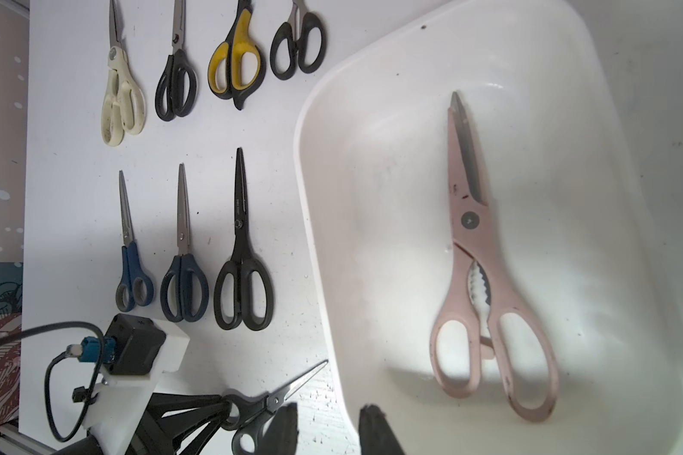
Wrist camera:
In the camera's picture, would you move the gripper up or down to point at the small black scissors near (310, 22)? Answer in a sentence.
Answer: In the wrist camera image, pointing straight at the small black scissors near (310, 22) requires the gripper to move up.
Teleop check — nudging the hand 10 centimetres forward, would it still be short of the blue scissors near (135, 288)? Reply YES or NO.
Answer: YES
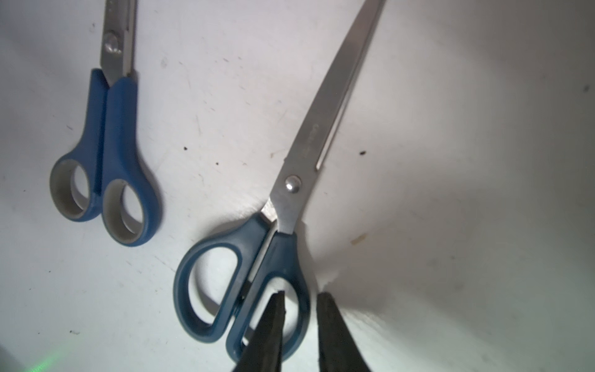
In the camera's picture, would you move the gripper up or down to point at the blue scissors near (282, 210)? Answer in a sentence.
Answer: In the wrist camera image, pointing straight at the blue scissors near (282, 210) requires the gripper to move up.
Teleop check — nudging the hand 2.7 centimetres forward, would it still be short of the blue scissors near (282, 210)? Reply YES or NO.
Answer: NO
